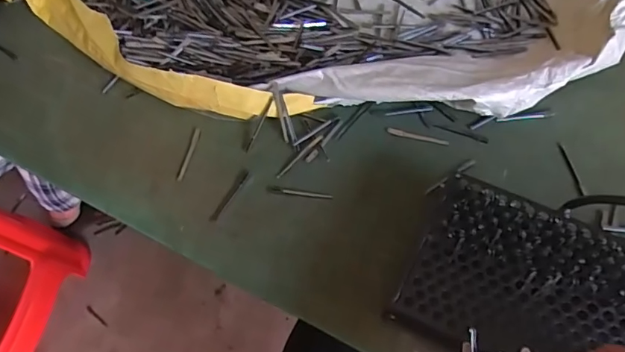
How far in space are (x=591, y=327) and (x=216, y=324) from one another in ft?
2.717

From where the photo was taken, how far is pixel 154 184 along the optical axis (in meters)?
0.513

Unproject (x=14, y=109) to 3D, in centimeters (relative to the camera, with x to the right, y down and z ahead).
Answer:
(-36.1, -8.1, 57.1)

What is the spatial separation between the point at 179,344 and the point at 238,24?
73.1cm

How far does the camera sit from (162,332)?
1.040m

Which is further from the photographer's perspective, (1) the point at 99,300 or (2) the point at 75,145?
(1) the point at 99,300

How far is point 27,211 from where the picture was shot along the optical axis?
3.803ft

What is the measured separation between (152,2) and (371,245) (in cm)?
41.3

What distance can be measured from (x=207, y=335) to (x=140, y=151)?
2.037 ft

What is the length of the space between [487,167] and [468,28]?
0.654 feet

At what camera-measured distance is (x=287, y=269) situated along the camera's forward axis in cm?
47.2

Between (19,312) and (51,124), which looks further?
(19,312)

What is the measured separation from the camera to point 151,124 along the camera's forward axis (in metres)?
0.548

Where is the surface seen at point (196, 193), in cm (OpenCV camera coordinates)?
(-12.5, 1.9, 50.8)

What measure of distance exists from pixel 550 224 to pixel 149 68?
43.1 centimetres

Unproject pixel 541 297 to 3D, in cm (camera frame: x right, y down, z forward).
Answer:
(17.6, 9.3, 36.2)

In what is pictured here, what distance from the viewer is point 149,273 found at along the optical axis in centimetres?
109.0

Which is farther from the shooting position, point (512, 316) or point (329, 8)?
point (329, 8)

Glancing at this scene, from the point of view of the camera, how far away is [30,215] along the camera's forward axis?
3.842 feet

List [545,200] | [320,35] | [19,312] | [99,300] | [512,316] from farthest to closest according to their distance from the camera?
1. [99,300]
2. [19,312]
3. [320,35]
4. [545,200]
5. [512,316]

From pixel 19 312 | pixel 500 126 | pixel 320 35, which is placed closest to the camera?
pixel 500 126

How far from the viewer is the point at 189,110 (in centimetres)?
54.1

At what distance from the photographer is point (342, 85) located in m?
0.503
